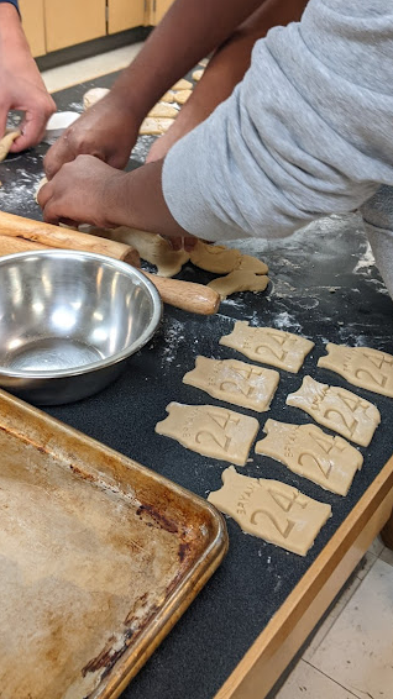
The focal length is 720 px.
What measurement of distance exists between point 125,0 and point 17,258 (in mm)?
3896

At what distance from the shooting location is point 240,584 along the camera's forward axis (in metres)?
0.71

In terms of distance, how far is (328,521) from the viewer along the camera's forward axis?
0.78 metres

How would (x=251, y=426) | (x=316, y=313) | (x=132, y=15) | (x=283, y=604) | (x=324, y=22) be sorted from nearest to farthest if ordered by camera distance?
1. (x=324, y=22)
2. (x=283, y=604)
3. (x=251, y=426)
4. (x=316, y=313)
5. (x=132, y=15)

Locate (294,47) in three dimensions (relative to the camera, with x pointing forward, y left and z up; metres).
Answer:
(0.61, -0.09, 0.26)

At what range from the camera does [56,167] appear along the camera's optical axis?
1.23 metres

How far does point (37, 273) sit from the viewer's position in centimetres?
102

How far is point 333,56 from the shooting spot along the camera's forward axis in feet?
1.89

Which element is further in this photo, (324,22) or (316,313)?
(316,313)

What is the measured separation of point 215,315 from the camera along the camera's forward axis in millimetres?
1080

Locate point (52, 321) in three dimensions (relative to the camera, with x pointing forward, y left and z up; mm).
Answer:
(1024, 205, 40)

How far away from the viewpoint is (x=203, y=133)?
0.76m

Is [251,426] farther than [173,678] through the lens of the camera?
Yes

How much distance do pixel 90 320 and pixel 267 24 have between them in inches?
25.8

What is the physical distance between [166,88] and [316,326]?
557 millimetres

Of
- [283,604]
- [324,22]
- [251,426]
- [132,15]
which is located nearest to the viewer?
[324,22]

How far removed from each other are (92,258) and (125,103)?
1.32 ft

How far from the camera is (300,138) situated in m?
0.63

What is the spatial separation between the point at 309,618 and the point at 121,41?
4.44m

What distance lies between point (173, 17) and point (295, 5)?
8.8 inches

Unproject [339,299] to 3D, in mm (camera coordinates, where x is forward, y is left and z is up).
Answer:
(1139, -228, 80)

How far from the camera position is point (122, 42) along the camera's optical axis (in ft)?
14.9

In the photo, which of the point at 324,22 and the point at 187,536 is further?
the point at 187,536
